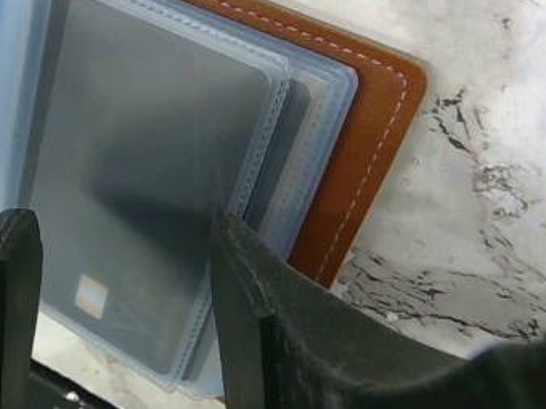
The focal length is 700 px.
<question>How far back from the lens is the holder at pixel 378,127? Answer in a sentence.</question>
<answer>The distance between the lens and the holder at pixel 378,127 is 145 mm.</answer>
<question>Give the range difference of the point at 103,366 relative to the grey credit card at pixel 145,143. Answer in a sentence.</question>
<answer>The difference in camera distance, the point at 103,366 minus the grey credit card at pixel 145,143, is 54 mm.</answer>
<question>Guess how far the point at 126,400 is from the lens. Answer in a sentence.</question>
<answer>The point at 126,400 has a depth from the camera of 211 mm.</answer>
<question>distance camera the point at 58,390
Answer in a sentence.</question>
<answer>The point at 58,390 lies at roughly 220 mm from the camera.</answer>
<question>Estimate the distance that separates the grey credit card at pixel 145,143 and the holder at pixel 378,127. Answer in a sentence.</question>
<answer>The holder at pixel 378,127 lies at a distance from the grey credit card at pixel 145,143 of about 50 mm.</answer>
